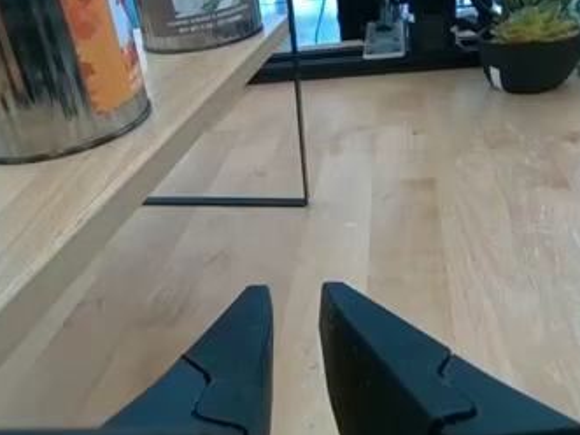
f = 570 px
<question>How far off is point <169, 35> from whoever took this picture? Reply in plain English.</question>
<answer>It's 31.1 centimetres away.</answer>
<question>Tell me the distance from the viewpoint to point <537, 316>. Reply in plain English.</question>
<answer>Somewhere near 31.8 centimetres.</answer>
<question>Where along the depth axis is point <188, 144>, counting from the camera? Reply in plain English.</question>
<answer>I'd say 22.2 centimetres.</answer>
